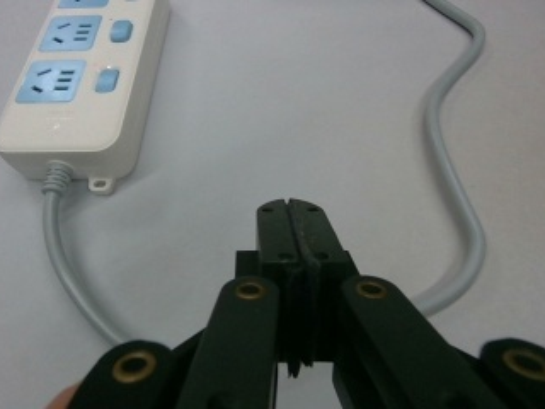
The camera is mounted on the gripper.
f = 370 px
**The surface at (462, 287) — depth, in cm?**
17.8

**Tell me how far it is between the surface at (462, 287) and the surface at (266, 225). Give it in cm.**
12.4

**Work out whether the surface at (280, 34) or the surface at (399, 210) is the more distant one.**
surface at (280, 34)

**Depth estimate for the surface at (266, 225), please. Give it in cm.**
10.1

